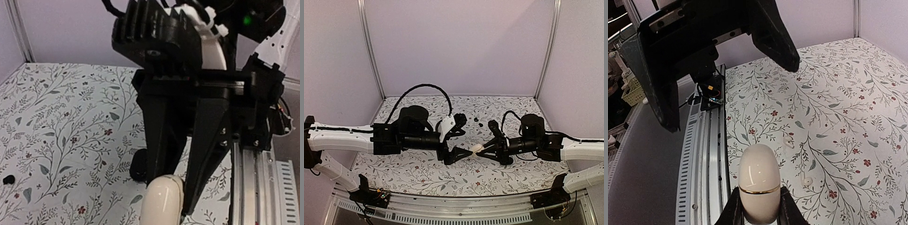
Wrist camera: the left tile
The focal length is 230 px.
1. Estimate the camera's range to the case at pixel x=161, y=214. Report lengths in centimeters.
roughly 12.5 cm
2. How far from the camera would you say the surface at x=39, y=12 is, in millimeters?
roughly 666 mm
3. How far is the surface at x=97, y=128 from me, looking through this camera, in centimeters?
roughly 48.2 cm
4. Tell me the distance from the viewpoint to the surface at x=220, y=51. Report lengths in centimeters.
roughly 14.8 cm
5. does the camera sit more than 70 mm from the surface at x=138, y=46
yes
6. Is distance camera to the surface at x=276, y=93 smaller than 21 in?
yes
